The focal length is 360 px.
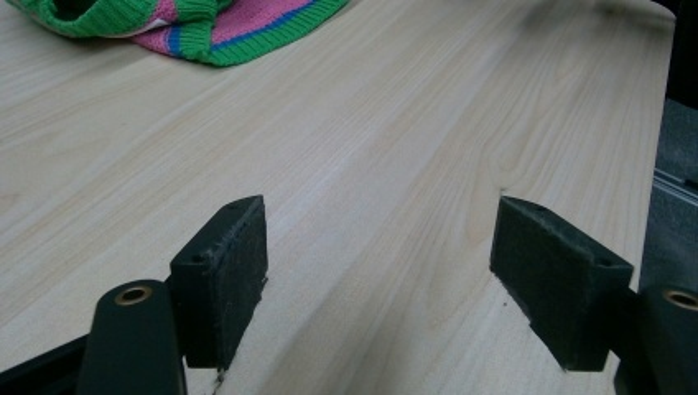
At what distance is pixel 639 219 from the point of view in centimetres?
17.6

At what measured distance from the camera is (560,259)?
7.4 cm

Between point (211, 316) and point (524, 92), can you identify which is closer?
point (211, 316)

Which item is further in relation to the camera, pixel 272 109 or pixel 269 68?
pixel 269 68

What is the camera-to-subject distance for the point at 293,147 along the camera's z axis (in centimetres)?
18.1

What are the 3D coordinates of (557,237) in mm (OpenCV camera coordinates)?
(44, 8, 75)

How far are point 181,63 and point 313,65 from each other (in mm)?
78

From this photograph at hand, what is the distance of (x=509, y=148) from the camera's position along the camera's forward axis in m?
0.196

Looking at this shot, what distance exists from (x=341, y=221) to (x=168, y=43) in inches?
6.01

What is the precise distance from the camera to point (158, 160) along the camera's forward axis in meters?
0.167

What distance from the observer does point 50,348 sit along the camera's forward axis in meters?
0.118

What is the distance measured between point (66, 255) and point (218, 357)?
0.106m

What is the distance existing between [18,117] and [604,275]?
0.241 metres

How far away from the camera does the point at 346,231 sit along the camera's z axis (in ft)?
0.510

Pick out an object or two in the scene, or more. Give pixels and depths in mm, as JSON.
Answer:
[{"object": "cloth", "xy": [176, 25], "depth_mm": 216}]

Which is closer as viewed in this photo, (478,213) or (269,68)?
(478,213)

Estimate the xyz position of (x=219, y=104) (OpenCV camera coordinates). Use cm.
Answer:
(-7.0, -5.1, 19.3)

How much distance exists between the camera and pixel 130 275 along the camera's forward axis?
5.29 inches
